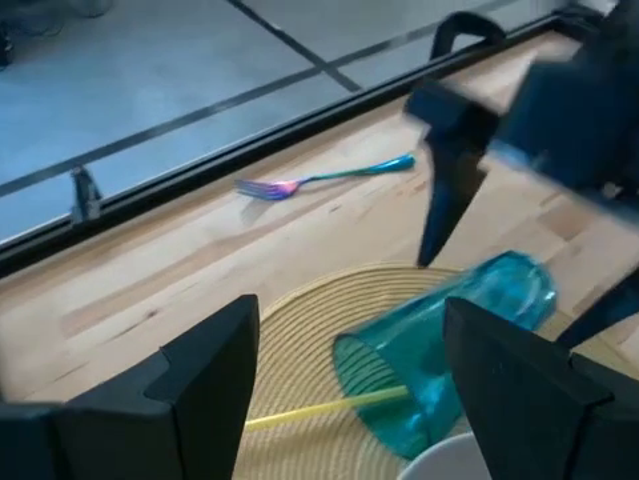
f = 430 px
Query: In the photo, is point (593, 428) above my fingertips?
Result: no
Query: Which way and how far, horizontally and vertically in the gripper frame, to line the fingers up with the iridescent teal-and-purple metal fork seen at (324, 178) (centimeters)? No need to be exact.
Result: left by 1 and down by 4
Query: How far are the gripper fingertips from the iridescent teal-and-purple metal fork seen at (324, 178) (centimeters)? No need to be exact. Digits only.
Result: 38
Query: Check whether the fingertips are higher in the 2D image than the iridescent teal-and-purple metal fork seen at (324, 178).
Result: no
